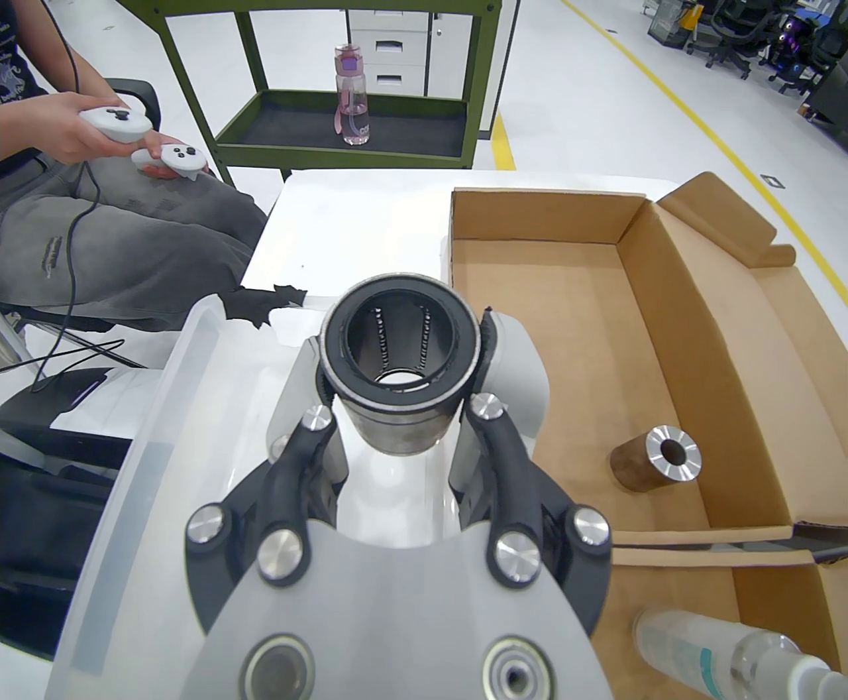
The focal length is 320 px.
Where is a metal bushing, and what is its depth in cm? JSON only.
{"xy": [657, 459], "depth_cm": 20.5}
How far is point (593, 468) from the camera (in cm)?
25.1
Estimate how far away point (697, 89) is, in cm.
214.6
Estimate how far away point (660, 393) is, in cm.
28.0
